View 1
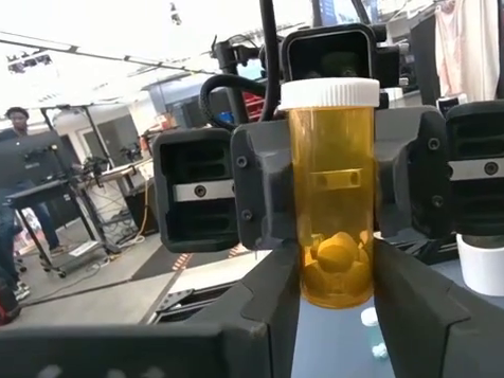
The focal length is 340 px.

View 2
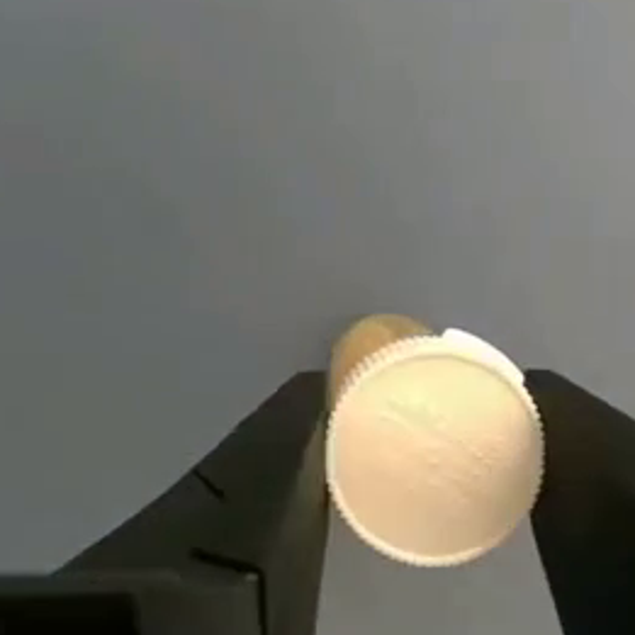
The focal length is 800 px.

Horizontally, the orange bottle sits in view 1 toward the right.
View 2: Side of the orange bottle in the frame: right.
